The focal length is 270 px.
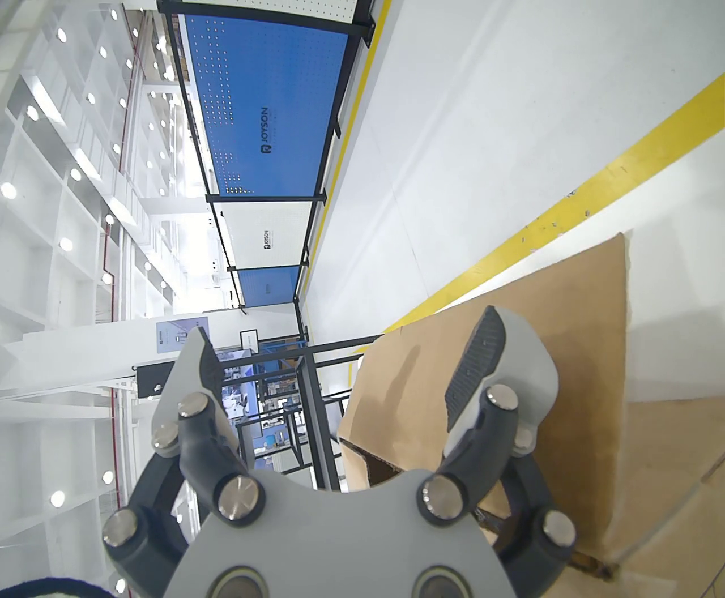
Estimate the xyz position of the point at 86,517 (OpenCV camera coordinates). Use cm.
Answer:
(-352.9, 285.3, 334.4)

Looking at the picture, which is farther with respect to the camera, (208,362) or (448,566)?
(208,362)

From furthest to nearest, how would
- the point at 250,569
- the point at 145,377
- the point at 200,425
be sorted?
the point at 145,377
the point at 200,425
the point at 250,569

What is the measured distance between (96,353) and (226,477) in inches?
168.06

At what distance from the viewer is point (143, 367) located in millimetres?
3189

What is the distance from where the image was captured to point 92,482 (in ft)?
11.64

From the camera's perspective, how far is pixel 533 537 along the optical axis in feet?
0.20

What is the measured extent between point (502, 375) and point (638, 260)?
0.18 meters

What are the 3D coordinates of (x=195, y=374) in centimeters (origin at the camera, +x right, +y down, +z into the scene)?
(-5.2, 2.4, 9.0)

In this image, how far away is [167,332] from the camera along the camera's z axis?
3.33 m

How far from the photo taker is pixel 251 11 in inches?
47.15

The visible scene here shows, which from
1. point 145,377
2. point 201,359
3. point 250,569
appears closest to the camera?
point 250,569

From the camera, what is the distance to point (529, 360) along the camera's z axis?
0.257 feet

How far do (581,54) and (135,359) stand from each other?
428.4 centimetres

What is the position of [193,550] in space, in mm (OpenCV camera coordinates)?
(-29, 45, 48)

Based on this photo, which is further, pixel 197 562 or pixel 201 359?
pixel 201 359

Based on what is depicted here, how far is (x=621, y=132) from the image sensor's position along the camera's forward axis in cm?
56.3

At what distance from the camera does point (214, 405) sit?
7.9cm

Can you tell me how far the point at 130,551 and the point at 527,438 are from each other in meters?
0.10

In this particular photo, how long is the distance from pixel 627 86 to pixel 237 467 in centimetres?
97.3

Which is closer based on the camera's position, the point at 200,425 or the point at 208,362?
the point at 200,425

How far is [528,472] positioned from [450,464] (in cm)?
3.1

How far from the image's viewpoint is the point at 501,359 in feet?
0.26
